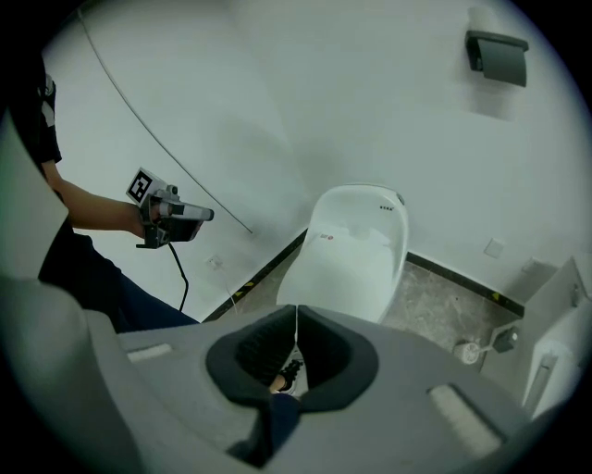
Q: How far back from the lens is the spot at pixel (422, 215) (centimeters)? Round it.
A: 57 cm
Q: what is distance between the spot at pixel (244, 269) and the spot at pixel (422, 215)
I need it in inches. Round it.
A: 48 in
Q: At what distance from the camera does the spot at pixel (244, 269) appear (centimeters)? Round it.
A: 104 cm
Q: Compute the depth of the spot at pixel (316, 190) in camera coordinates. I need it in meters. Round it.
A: 1.08 m
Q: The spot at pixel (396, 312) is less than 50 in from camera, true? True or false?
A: True
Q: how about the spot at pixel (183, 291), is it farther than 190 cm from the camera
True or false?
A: False
